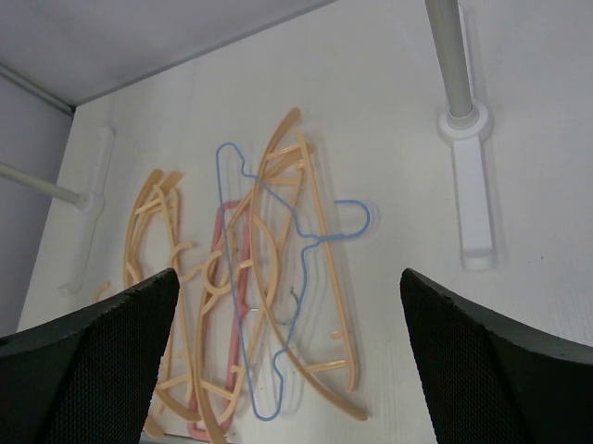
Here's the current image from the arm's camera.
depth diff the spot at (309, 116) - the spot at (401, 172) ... 4 in
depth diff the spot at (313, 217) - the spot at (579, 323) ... 7 in
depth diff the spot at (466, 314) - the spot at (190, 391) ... -16 in
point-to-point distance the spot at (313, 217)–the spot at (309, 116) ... 7 in
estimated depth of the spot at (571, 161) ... 16 in
